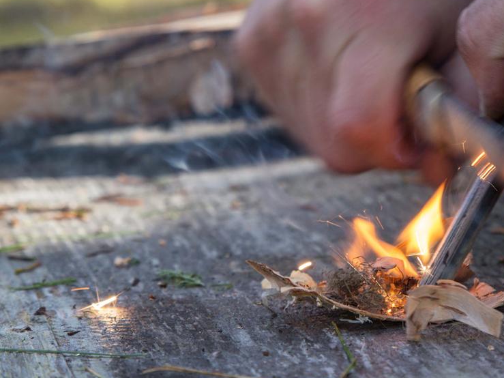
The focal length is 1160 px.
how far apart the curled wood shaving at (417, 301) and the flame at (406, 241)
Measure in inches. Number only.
1.7
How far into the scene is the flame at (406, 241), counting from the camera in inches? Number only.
14.6
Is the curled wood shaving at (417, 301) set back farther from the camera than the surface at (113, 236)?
no
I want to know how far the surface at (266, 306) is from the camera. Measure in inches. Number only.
14.0
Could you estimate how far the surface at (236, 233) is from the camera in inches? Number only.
17.1
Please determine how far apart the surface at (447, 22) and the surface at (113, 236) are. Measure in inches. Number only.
5.7
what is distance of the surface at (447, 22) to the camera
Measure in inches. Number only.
15.7
